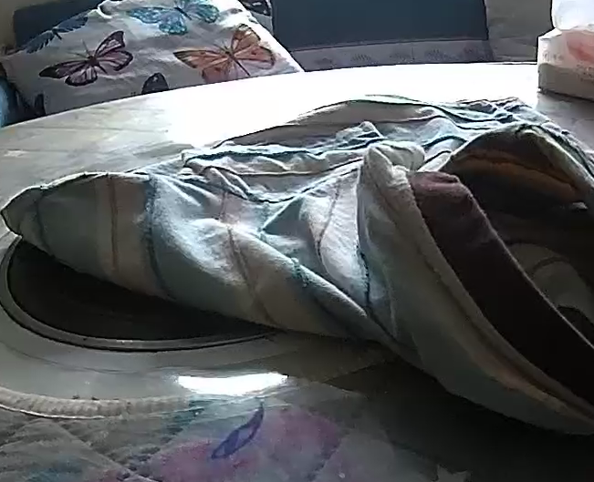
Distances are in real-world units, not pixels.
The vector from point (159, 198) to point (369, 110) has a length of 211 millimetres.
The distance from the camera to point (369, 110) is 496 millimetres.
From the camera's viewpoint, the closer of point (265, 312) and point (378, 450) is point (378, 450).
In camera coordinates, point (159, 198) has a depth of 339 millimetres.
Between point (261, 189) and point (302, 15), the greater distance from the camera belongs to point (302, 15).
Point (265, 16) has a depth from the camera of 1881 millimetres.
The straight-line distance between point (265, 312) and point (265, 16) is 1741 millimetres.
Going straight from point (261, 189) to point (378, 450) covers 218 millimetres.
